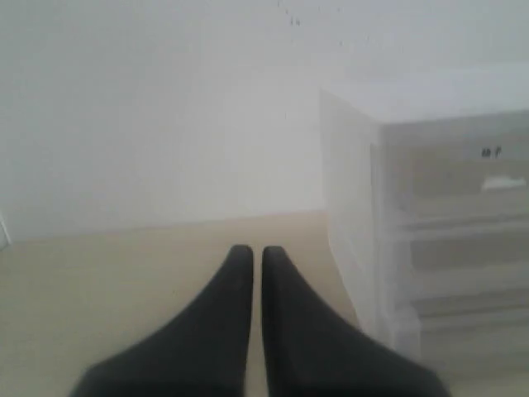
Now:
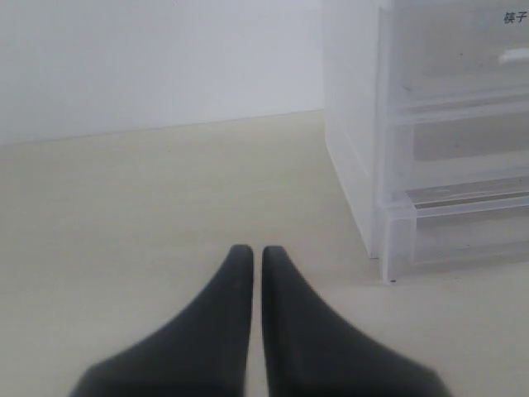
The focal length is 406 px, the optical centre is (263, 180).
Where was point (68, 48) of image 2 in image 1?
[91, 154]
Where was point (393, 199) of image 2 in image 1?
[395, 309]
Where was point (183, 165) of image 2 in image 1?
[191, 263]
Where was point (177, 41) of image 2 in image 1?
[190, 148]
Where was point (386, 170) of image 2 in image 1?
[387, 281]
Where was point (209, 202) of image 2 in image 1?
hidden
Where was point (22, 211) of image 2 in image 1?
[32, 311]
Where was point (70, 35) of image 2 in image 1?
[94, 143]
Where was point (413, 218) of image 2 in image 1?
[417, 329]
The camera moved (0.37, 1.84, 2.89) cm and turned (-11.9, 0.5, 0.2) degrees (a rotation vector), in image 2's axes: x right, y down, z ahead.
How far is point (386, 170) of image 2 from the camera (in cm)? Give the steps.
Same point in image 1: (387, 281)
Lens distortion: small
Corrected for the turn = (387, 281) rotated by (11.9, -0.5, -0.2) degrees = (380, 194)
Disparity in y = 194 - 170 = 24 px
Pixels from centre = 194 - 180 = 14 px
Depth = (focal length · move down - pixels from centre · move ahead) / disparity = (406 · 1.84 - 14 · 2.89) / 24 = (747.04 - 40.46) / 24 = 706.58 / 24 = 29.4 cm
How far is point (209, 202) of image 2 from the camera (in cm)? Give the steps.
Same point in image 1: hidden, so can't triangulate
Depth by eye ≈ 47.7 cm
